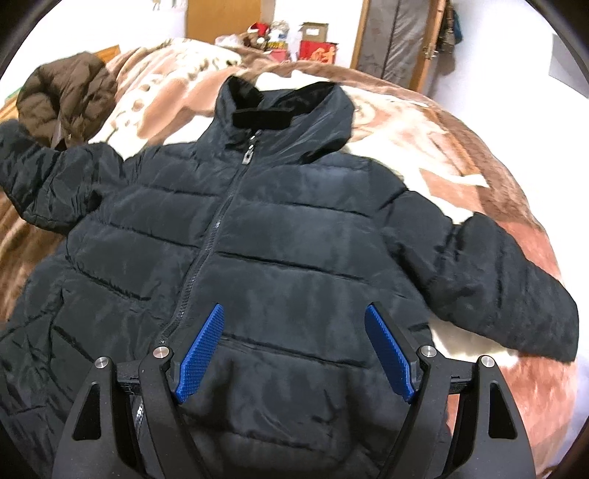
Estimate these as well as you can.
- Is the spot at (249, 218) further back in the scene than the spot at (285, 169)? Return a boolean.
- false
- Pick the farther one: the spot at (317, 302) or the spot at (269, 89).
- the spot at (269, 89)
- Please tell me the depth of the spot at (307, 140) as seen from the camera.
- about 29.6 cm
- Ranking the spot at (317, 103) and the spot at (193, 313) by distance from the camera, which comes out farther?
- the spot at (317, 103)
